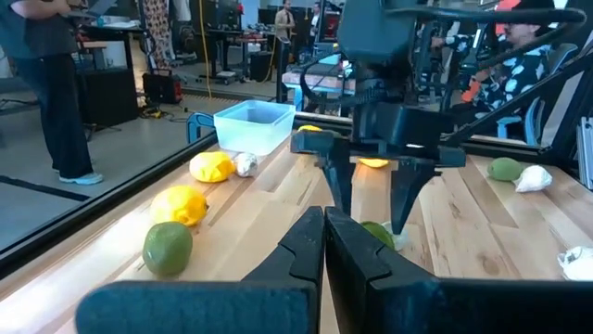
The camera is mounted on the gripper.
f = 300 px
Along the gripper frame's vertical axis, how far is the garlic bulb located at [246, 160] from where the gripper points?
down 10.0 cm
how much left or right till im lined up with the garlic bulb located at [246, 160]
left 9.7 cm
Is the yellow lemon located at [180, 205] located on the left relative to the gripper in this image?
yep
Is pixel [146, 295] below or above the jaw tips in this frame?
below
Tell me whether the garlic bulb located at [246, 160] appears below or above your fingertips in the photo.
above
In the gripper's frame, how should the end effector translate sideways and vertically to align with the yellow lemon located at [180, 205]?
left 14.8 cm; down 10.3 cm
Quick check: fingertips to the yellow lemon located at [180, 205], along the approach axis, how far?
21.6 cm
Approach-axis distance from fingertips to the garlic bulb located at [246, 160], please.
37.2 cm
